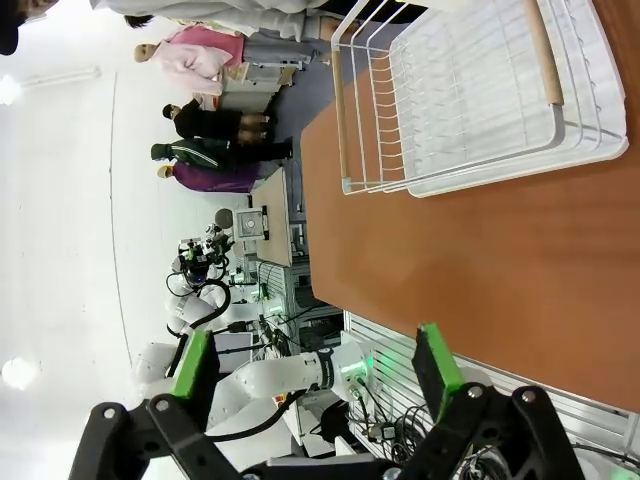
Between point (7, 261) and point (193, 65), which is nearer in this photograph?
point (193, 65)

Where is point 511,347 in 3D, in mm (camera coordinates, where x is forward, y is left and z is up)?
(451, -269, -142)

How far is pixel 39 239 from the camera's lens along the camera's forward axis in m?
4.204

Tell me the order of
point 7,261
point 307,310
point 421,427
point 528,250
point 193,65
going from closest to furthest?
1. point 528,250
2. point 421,427
3. point 307,310
4. point 193,65
5. point 7,261

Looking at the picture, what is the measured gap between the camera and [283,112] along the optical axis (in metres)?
4.863

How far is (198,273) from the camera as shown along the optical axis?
114.7 centimetres

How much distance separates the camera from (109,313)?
455.0 centimetres

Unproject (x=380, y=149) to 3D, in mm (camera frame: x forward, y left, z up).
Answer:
(732, -124, 204)

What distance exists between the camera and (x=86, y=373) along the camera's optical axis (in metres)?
4.343

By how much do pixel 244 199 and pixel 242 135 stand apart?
114.8 centimetres

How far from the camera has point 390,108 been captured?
28.46 inches

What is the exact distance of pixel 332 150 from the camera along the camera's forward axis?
3.390 ft

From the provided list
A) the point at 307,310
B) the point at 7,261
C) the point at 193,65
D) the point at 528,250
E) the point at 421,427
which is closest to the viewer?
the point at 528,250

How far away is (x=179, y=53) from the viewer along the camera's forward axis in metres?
2.559

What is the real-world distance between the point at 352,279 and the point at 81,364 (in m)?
5.199

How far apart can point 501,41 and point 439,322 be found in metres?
0.476

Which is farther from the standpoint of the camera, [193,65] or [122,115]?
[122,115]

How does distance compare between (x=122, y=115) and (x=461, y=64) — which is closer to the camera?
(x=461, y=64)

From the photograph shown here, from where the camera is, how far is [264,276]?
268.2 centimetres

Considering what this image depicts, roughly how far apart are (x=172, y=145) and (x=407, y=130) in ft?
12.652

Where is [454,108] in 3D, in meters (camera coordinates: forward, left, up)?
(0.528, -0.215, 0.223)

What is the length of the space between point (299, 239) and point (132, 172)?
148.81 inches

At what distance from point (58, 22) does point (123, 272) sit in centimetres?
373.7
